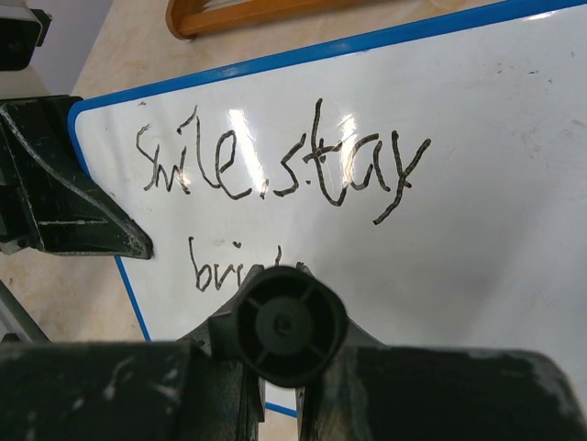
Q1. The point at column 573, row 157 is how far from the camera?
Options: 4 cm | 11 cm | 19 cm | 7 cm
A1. 11 cm

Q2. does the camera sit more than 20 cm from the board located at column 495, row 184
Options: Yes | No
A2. No

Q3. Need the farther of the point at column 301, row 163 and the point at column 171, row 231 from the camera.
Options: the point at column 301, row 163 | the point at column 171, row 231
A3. the point at column 171, row 231

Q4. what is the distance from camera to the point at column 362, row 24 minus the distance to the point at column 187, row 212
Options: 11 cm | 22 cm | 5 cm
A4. 11 cm

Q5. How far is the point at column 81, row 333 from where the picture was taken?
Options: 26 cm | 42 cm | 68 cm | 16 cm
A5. 42 cm

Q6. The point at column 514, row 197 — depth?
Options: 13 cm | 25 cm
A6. 13 cm

